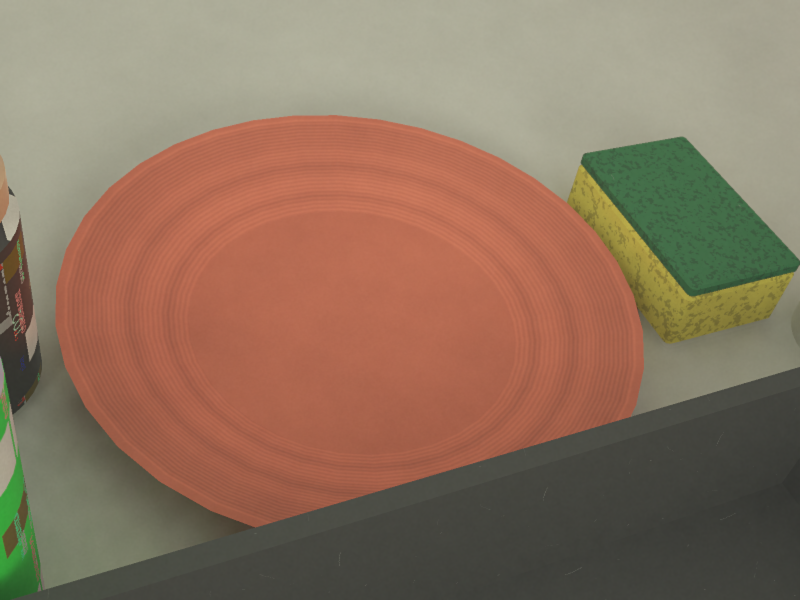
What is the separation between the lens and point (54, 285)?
0.44 metres

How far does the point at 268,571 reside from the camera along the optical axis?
29.7cm

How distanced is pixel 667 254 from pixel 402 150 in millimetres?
139

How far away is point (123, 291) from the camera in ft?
1.40

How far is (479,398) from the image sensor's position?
42.8cm

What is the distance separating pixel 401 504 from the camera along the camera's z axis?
0.30 meters

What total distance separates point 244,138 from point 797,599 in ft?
1.01

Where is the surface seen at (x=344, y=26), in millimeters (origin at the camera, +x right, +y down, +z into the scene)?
(-32, -160, 615)

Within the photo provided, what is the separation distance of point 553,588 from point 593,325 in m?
0.12

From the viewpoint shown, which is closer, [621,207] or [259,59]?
[621,207]

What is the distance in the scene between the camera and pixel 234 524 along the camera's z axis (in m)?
0.38

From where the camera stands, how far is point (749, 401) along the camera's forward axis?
351 mm

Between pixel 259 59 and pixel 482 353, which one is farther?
pixel 259 59

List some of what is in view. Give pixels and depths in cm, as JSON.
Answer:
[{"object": "sponge", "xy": [682, 238], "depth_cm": 46.5}]

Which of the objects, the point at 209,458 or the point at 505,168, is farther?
the point at 505,168

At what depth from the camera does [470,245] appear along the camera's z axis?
48.9 centimetres

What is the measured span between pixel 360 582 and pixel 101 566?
0.09m

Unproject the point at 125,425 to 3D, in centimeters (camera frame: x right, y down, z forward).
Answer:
(-9.8, 4.5, 37.5)
